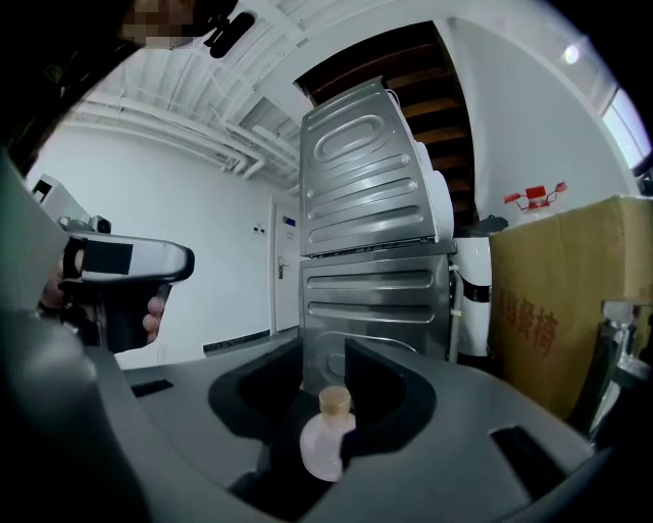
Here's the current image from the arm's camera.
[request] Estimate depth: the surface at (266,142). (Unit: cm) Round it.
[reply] About 140 centimetres
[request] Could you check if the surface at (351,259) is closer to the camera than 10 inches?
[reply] No
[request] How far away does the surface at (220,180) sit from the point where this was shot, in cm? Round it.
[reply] About 157 centimetres
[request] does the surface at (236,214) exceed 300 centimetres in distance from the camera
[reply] No
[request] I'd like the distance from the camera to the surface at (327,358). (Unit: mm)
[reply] About 499 millimetres
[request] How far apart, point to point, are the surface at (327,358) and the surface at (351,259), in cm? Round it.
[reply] About 36 centimetres
